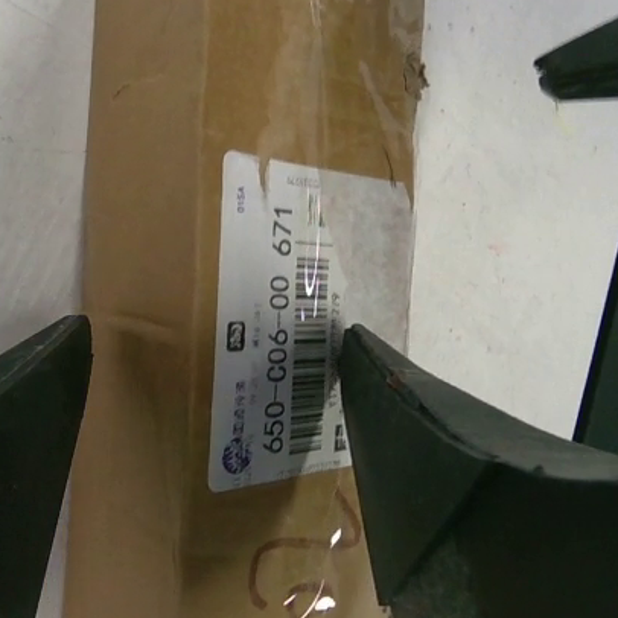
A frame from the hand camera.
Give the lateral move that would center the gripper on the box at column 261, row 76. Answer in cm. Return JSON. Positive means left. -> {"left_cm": -1.1}
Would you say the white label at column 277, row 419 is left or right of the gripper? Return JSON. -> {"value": "right"}
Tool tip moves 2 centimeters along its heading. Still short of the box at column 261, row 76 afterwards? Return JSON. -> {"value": true}
